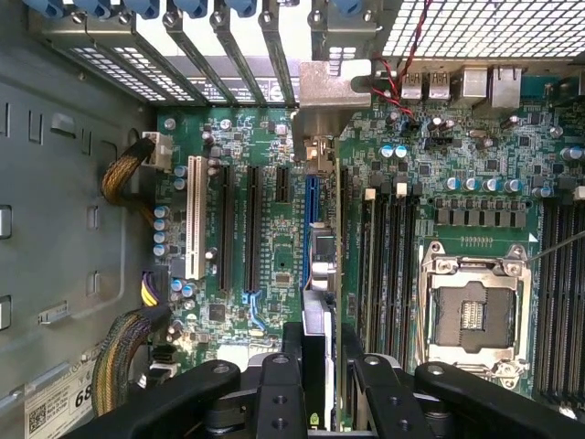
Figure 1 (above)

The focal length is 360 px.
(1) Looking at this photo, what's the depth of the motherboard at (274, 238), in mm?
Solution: ~258 mm
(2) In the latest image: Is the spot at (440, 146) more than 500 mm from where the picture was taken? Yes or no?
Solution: No
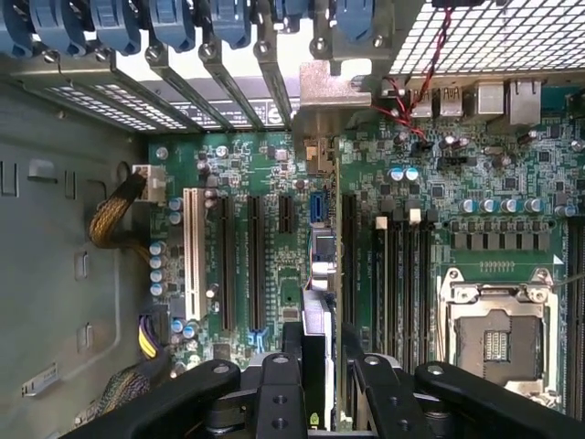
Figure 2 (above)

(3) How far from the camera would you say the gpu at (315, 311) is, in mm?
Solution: ~150 mm
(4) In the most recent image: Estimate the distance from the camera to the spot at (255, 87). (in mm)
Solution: ~162 mm
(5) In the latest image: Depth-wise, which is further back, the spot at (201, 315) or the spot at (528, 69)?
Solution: The spot at (201, 315)
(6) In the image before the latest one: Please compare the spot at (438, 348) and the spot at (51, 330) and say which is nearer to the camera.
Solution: The spot at (51, 330)
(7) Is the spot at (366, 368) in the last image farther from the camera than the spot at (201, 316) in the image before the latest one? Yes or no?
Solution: No
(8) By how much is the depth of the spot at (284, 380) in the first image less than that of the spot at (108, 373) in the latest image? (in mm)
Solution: 110 mm
